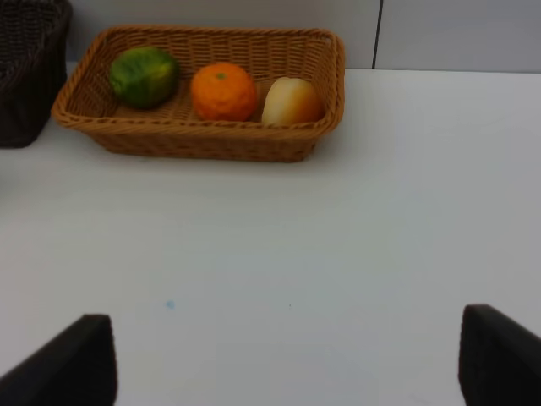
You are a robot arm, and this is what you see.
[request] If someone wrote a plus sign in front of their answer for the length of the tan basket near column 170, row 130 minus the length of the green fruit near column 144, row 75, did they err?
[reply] no
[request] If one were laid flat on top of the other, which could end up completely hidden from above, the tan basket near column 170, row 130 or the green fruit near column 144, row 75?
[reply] the green fruit
